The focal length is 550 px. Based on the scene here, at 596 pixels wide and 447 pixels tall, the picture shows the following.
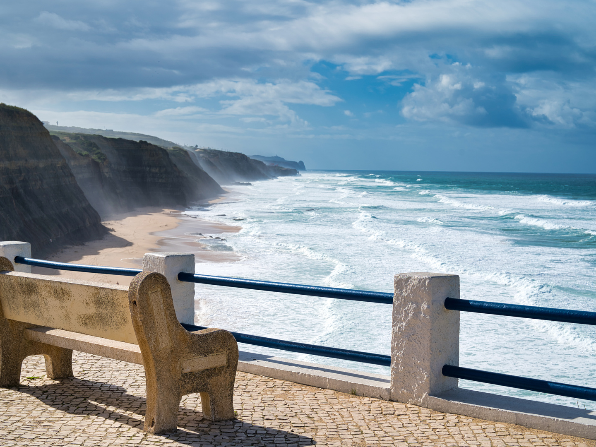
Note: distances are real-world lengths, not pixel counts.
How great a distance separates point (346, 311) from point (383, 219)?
23095 millimetres

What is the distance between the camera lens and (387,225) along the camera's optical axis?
31775 mm

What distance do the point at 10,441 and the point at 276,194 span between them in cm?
6904

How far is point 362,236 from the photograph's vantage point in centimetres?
2633

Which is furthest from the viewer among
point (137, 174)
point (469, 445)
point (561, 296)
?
point (137, 174)

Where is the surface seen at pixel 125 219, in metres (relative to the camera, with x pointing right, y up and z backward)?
(-11.93, 0.30, -37.91)

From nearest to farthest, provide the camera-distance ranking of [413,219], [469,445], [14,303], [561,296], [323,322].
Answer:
[469,445] < [14,303] < [323,322] < [561,296] < [413,219]

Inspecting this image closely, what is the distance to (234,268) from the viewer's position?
18547 mm

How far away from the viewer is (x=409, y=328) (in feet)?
12.9

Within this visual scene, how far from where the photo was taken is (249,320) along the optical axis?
12.0m

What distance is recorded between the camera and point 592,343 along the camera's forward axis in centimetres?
1054

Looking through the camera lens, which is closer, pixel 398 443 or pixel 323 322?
pixel 398 443

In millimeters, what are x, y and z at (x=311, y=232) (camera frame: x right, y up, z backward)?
(667, -459, -28462)

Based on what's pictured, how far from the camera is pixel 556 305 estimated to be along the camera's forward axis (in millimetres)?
13279

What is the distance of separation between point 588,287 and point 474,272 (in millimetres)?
3191

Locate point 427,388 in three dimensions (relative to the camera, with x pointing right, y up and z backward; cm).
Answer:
(92, -118, -396)

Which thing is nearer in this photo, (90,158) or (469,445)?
(469,445)

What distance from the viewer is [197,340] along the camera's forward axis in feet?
11.5

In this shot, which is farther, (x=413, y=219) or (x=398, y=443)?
(x=413, y=219)

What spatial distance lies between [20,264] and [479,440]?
16.5 ft

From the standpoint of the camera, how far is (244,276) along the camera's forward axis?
56.5 feet

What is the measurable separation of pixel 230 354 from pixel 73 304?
3.75 feet

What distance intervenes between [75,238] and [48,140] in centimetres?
620
